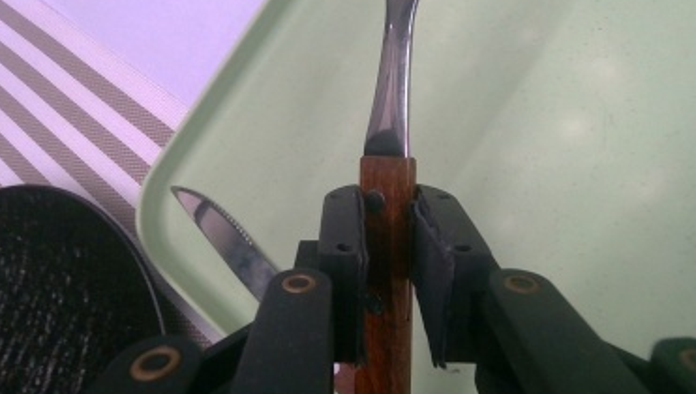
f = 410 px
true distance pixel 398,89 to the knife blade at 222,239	13.2 cm
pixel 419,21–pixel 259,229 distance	11.9 cm
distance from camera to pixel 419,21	18.2 cm
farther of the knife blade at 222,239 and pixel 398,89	the knife blade at 222,239
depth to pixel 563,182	15.5 cm
